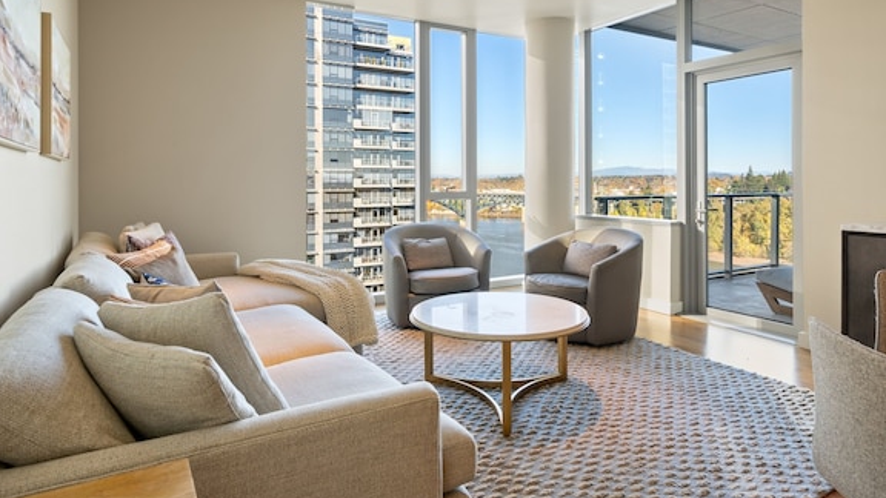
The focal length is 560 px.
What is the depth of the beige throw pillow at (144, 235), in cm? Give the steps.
Endpoints: (117, 241), (164, 230)
Actual size: about 28.9 cm
Size in pixels = sqrt((164 - 117)^2 + (241 - 230)^2) = 48 px
Depth = focal length * actual size / size in pixels = 560 * 28.9 / 48 = 337.2 cm
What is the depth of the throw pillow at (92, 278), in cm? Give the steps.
Endpoints: (63, 270), (130, 300)
Actual size: about 26.6 cm
Size in pixels = sqrt((130 - 63)^2 + (300 - 270)^2) = 73 px
Depth = focal length * actual size / size in pixels = 560 * 26.6 / 73 = 204.1 cm
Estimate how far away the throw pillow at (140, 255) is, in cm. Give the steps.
Endpoints: (114, 262), (172, 244)
Actual size: about 33.1 cm
Size in pixels = sqrt((172 - 114)^2 + (262 - 244)^2) = 61 px
Depth = focal length * actual size / size in pixels = 560 * 33.1 / 61 = 303.9 cm
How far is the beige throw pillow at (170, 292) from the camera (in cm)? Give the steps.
Endpoints: (129, 294), (222, 291)
Actual size: about 36.0 cm
Size in pixels = sqrt((222 - 129)^2 + (294 - 291)^2) = 93 px
Depth = focal length * actual size / size in pixels = 560 * 36.0 / 93 = 216.8 cm
